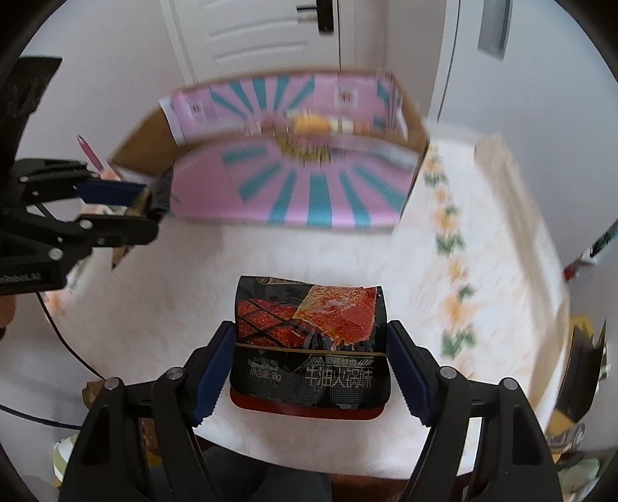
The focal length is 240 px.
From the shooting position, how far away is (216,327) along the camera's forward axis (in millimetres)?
184

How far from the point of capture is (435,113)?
0.265 meters

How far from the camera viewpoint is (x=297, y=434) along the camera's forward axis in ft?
0.461

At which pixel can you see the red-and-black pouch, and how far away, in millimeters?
(309, 348), 107 millimeters

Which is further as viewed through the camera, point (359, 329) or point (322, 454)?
point (322, 454)

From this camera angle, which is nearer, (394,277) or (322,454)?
(322,454)

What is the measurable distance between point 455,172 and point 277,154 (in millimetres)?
246

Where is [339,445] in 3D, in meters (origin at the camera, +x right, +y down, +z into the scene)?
(0.022, 0.132, 0.134)

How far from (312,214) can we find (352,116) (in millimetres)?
164

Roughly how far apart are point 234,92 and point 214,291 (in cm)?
25.6

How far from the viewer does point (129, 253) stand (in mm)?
230

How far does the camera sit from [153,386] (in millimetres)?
62

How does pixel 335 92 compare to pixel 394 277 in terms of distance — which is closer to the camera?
pixel 394 277

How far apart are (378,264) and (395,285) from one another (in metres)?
0.024

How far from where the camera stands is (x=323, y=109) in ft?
0.829

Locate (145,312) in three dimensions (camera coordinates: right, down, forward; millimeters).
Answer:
(-165, 49, 193)

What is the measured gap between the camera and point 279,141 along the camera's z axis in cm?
13.7

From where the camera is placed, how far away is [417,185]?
244 mm
